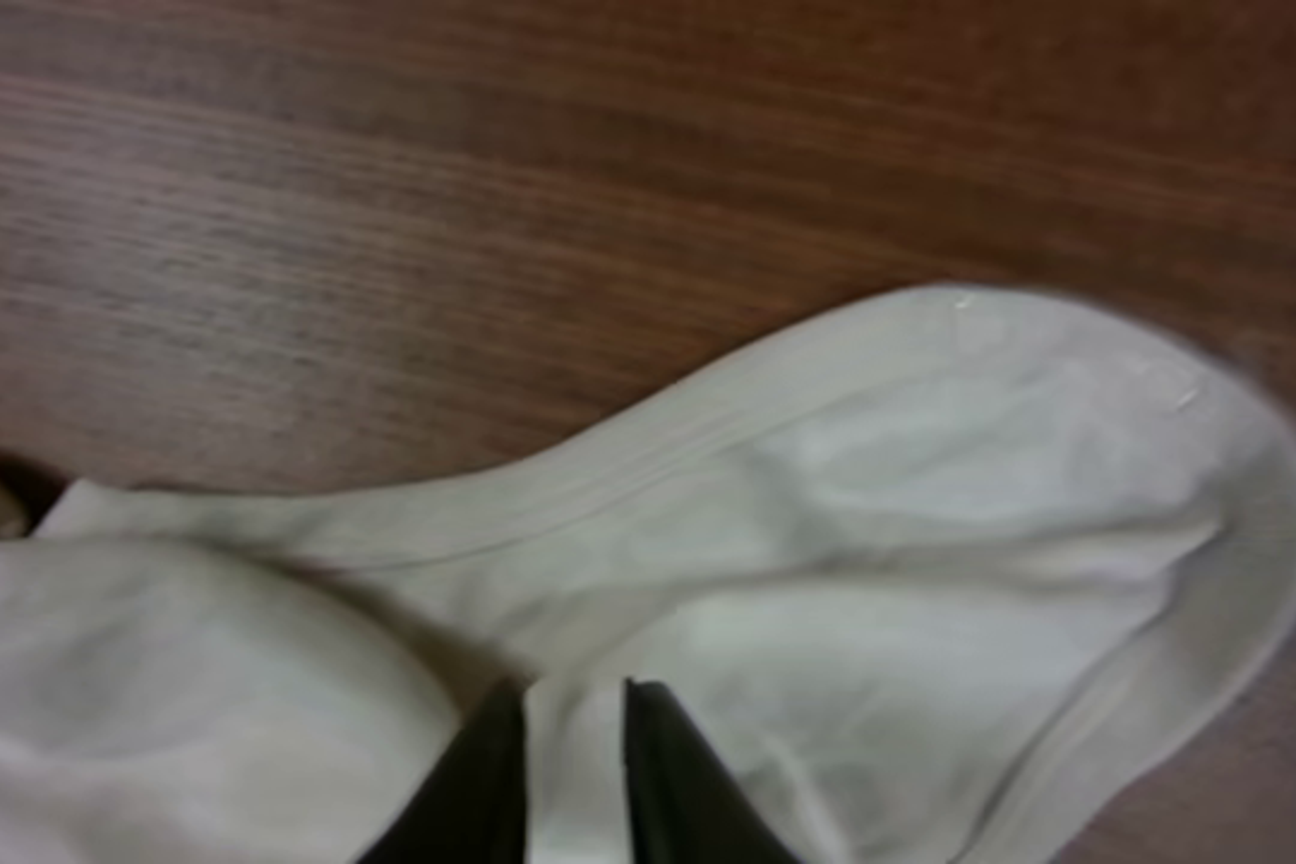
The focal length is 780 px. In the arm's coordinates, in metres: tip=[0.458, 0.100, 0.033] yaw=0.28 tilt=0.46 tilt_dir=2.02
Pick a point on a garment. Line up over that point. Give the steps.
Garment: at (944, 536)
Going straight down, the gripper lands at: (611, 636)
Error right in the image ≈ 0.057 m
Error up in the image ≈ 0.018 m
Image right, in the arm's axes = (cos(yaw), sin(yaw)) = (cos(0.28), sin(0.28)) = (0.961, 0.276)
Image up, in the arm's axes = (-sin(yaw), cos(yaw)) = (-0.276, 0.961)
Move = error right × image right + error up × image up = 0.057 × (0.961, 0.276) + 0.018 × (-0.276, 0.961) = (0.050, 0.033) m
New position = tip + move = (0.458, 0.100) + (0.050, 0.033) = (0.508, 0.133) m
Length of the move = √(0.050² + 0.033²) = 0.060 m
Lined up before the move (within 0.02 m)? 0.060 ≥ 0.02, so no
